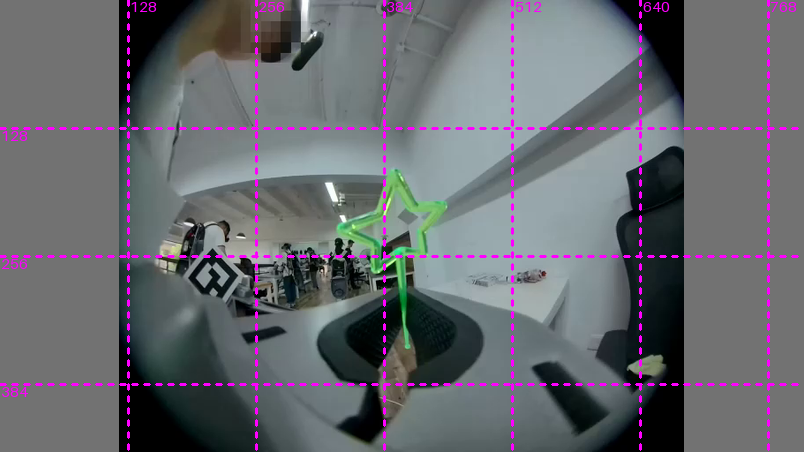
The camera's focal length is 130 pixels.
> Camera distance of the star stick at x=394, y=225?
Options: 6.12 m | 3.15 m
3.15 m
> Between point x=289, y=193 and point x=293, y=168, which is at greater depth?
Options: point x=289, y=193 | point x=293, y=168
point x=289, y=193
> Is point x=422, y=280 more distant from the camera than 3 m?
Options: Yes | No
No
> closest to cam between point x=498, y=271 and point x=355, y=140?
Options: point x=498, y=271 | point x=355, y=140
point x=498, y=271
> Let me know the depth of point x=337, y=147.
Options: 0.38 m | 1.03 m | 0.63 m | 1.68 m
1.68 m
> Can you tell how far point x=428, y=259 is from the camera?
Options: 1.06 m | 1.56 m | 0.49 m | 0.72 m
1.56 m
